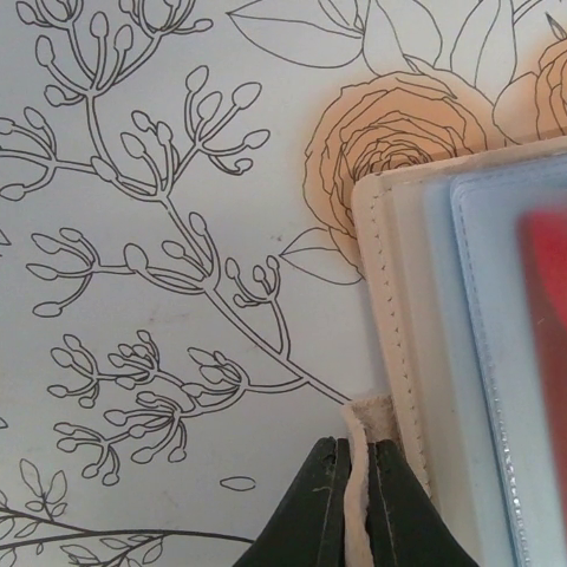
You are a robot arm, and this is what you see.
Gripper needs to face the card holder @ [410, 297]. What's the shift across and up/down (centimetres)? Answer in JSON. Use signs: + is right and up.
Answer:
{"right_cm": 1.0, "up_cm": 2.8}
